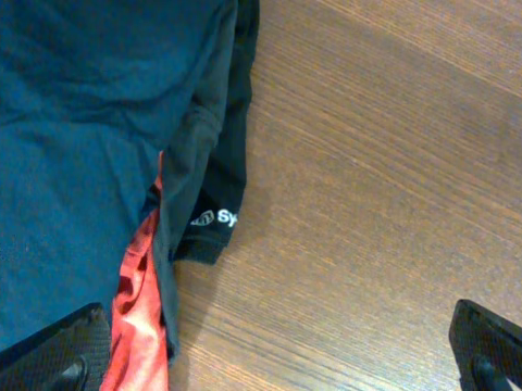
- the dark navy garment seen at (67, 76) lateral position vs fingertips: 5.0 in left
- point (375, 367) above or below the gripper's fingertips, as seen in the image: below
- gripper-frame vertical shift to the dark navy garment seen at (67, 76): 1.8 in up
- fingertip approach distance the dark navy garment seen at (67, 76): 5.8 in
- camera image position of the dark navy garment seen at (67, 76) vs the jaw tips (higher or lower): higher
